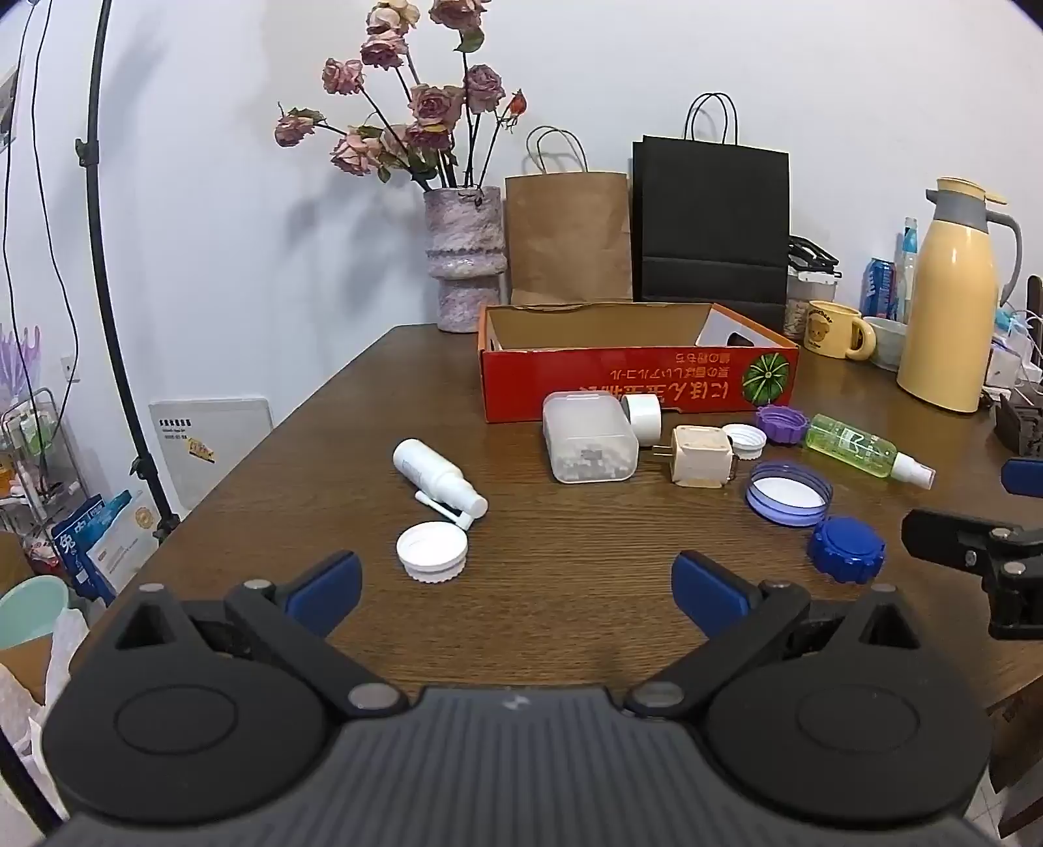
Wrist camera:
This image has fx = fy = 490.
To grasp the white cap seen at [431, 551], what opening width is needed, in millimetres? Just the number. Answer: 41
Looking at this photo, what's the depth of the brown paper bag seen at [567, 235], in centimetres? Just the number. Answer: 75.7
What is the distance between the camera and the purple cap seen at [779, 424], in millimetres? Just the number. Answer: 398
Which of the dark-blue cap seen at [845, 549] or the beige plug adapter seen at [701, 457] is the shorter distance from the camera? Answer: dark-blue cap
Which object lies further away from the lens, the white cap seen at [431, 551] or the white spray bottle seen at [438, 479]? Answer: white spray bottle
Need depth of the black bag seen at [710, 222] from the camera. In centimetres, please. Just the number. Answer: 68.1
